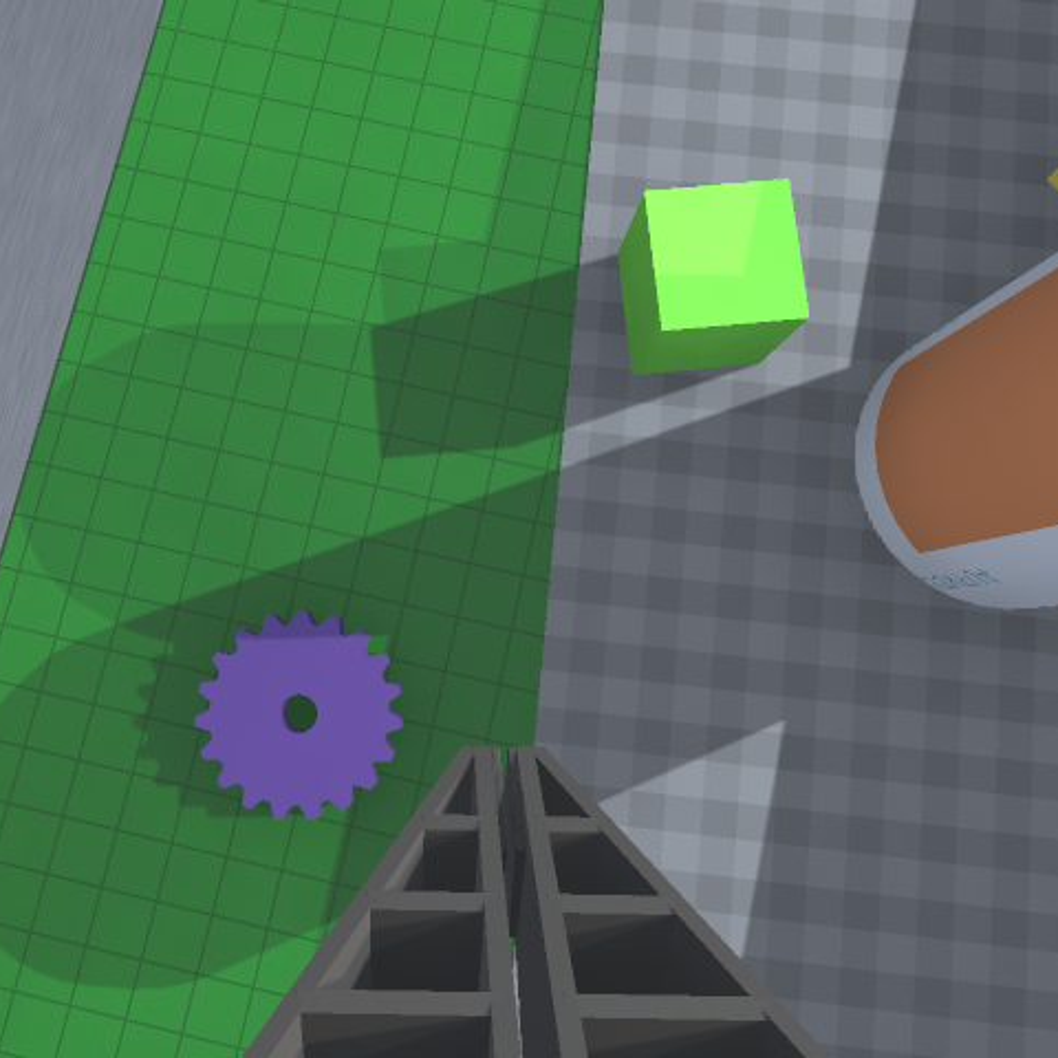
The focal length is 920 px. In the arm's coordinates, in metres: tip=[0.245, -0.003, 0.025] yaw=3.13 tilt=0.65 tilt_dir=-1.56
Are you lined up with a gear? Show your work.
Gear: at (267, 732)
Spot straight below the gripper: (473, 722)
Offset right in the image ≈ -0.050 m
Offset up in the image ≈ -0.003 m
Image right, in the arm's axes = (cos(yaw), sin(yaw)) = (cos(3.13), sin(3.13)) = (-1.000, 0.012)
Image up, in the arm's axes = (-sin(yaw), cos(yaw)) = (-0.012, -1.000)
Move = offset right · image right + offset up · image up = -0.050 · (-1.000, 0.012) + (-0.003) · (-0.012, -1.000) = (0.050, 0.002) m
New position = tip + move = (0.245, -0.003) + (0.050, 0.002) = (0.295, -0.001) m
Length of the move = √(0.050² + 0.002²) = 0.050 m
Lined up (within 0.02 m)? 0.050 ≥ 0.02, so no
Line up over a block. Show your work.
Block: at (710, 276)
Spot straight below the gripper: (473, 722)
Offset right in the image ≈ 0.052 m
Offset up in the image ≈ 0.105 m
Image right, in the arm's axes = (cos(yaw), sin(yaw)) = (cos(3.13), sin(3.13)) = (-1.000, 0.012)
Image up, in the arm's axes = (-sin(yaw), cos(yaw)) = (-0.012, -1.000)
Move = offset right · image right + offset up · image up = 0.052 · (-1.000, 0.012) + 0.105 · (-0.012, -1.000) = (-0.053, -0.104) m
New position = tip + move = (0.245, -0.003) + (-0.053, -0.104) = (0.192, -0.107) m
Length of the move = √((-0.053)² + (-0.104)²) = 0.117 m
Lined up before moving (within 0.02 m)? 0.117 ≥ 0.02, so no
